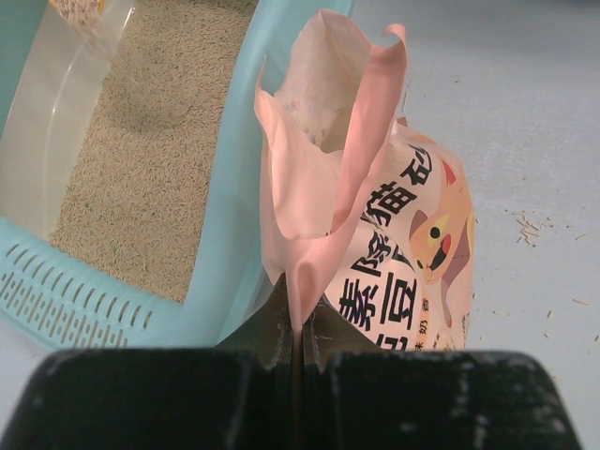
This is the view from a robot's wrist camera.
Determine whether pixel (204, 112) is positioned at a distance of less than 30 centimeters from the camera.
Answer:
Nope
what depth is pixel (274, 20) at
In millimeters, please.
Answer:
243 millimeters
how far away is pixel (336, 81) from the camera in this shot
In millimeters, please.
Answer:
162 millimeters
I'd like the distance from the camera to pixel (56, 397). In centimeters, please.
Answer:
3.2 centimeters
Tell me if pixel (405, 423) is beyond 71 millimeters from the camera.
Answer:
Nope
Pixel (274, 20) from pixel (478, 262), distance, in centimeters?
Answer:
27.0 centimeters
